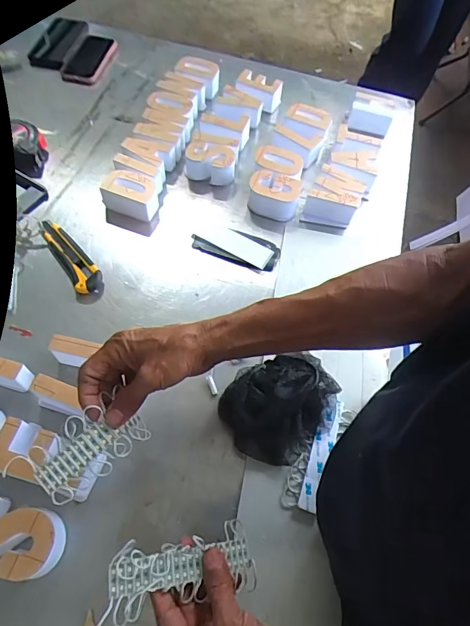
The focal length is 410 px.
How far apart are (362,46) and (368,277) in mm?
2603

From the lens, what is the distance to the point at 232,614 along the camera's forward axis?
1.112 ft

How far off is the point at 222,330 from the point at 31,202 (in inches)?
18.85

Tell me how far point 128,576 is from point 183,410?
0.20 metres

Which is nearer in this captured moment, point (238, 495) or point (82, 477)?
point (82, 477)

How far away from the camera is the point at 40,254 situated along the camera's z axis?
64.3cm

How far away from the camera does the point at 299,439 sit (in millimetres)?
500

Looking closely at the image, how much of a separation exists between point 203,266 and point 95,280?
0.527ft

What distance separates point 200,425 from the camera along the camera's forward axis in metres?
0.52

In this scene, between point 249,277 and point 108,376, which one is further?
point 249,277

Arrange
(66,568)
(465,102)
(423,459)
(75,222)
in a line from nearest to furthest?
(423,459) → (66,568) → (75,222) → (465,102)

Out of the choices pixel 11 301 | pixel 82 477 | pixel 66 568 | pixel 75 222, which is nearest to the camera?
pixel 82 477

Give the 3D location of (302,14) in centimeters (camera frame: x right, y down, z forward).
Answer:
(38.9, -172.1, 237.7)

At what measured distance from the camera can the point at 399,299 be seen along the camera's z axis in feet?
1.21

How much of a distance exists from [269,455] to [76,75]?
810 millimetres

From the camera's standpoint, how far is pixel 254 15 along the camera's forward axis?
235.3cm

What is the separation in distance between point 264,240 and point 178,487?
392 mm

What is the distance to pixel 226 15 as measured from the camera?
2.35 meters

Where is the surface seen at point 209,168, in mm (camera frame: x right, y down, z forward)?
(-44, -246, 699)

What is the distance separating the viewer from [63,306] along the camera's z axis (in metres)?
0.59

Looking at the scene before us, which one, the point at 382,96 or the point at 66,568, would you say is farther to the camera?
the point at 382,96

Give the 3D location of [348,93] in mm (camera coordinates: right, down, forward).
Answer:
(241, -467, 875)

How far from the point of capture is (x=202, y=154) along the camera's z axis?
0.70 meters
